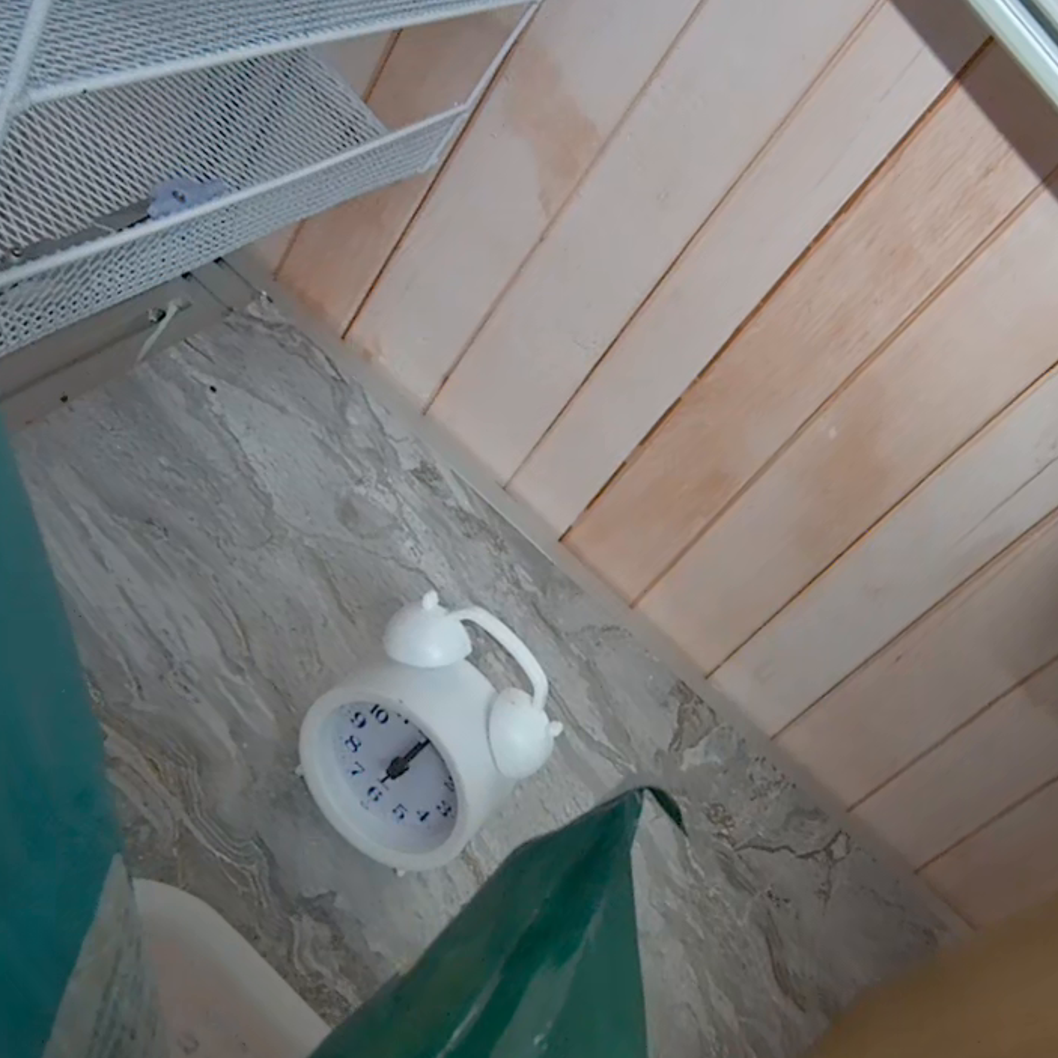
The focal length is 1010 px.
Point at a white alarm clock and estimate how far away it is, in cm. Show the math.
Pixel: (426, 742)
Edges: (361, 671), (500, 803)
Size in pixels = √((500 - 361)² + (803 - 671)²) = 192 px
True size ≈ 7.5 cm
Depth = focal length · true size / size in pixels = 1010 · 7.5 / 192 = 39.5 cm
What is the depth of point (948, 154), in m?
0.504
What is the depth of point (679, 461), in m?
0.620
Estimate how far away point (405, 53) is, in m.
0.550
